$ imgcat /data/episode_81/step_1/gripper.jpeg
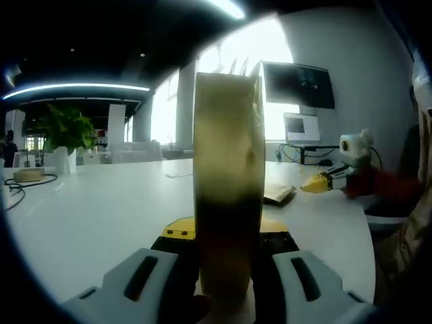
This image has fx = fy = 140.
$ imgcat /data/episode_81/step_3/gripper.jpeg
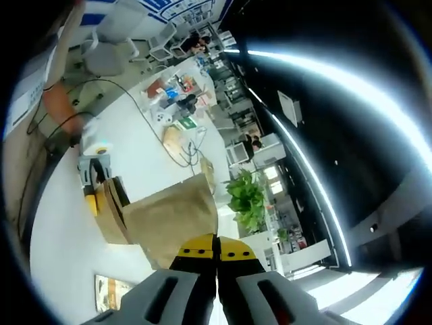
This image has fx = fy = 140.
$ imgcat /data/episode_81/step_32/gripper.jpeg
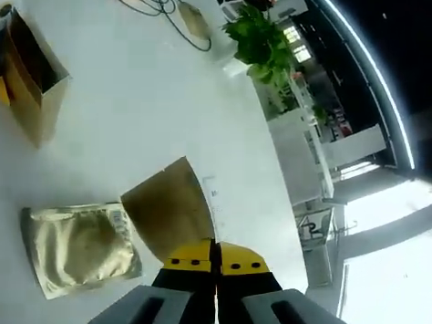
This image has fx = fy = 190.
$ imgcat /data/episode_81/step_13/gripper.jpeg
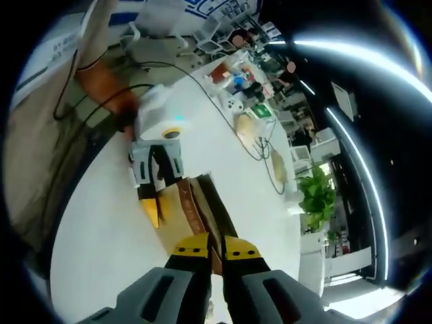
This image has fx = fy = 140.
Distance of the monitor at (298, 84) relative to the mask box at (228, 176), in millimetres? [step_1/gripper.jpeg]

approximately 1419 millimetres

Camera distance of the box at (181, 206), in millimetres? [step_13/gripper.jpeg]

approximately 154 millimetres

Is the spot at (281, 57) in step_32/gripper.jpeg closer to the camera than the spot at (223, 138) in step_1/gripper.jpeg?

no

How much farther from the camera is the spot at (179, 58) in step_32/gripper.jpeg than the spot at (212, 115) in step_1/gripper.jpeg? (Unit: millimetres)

476 millimetres

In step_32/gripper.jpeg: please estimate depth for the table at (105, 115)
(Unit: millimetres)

approximately 310 millimetres

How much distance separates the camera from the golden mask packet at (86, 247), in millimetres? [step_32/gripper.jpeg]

approximately 200 millimetres

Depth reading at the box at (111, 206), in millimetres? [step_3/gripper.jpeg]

approximately 191 millimetres

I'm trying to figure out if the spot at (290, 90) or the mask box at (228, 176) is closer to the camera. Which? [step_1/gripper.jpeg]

the mask box at (228, 176)

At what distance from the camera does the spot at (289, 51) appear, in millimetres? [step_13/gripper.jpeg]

approximately 3725 millimetres

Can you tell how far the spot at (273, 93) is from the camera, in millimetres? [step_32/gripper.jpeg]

approximately 3643 millimetres

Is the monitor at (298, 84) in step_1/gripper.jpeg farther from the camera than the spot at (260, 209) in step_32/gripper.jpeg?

yes

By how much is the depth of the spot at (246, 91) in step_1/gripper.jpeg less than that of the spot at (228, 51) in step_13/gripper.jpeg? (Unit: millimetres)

2336 millimetres

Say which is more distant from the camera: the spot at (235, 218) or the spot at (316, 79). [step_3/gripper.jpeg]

the spot at (316, 79)

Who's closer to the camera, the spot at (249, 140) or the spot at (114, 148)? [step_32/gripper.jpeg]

the spot at (114, 148)

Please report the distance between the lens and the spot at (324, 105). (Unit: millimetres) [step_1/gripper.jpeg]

approximately 1058 millimetres

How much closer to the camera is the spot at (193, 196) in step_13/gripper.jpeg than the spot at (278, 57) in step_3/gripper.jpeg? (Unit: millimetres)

2287 millimetres

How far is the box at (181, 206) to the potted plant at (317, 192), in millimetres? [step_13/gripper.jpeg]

approximately 693 millimetres

